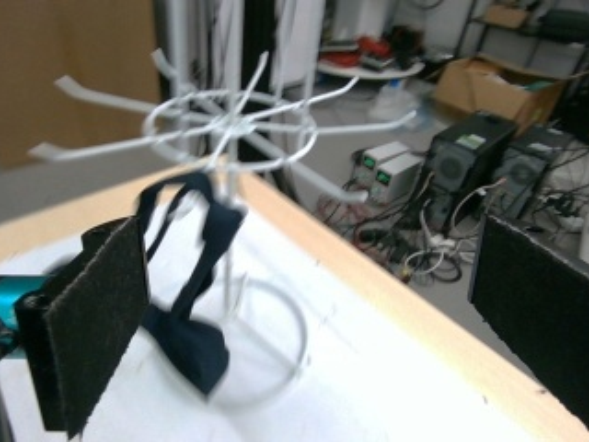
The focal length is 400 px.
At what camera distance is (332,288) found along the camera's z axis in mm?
423

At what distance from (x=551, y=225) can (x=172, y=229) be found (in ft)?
5.766

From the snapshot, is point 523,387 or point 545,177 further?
point 545,177

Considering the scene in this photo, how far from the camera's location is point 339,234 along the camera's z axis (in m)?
1.560

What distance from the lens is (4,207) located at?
1452 millimetres

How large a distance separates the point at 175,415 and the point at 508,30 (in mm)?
2979

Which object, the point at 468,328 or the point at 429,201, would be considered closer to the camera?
the point at 468,328

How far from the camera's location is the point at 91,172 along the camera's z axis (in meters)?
1.690

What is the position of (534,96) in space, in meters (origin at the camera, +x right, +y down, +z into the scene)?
(1.224, -0.636, 2.122)

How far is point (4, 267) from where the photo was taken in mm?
390

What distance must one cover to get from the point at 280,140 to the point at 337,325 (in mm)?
1804

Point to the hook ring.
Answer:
(232, 115)

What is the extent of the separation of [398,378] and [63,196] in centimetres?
158.9

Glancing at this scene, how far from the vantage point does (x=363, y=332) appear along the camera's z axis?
0.383 m

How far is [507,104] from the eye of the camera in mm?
2159

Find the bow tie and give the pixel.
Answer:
[194, 341]

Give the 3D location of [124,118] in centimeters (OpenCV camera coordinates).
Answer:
(-80.3, -48.2, 182.9)

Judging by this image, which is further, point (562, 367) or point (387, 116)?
point (387, 116)

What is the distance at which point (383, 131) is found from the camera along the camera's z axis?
7.566 feet
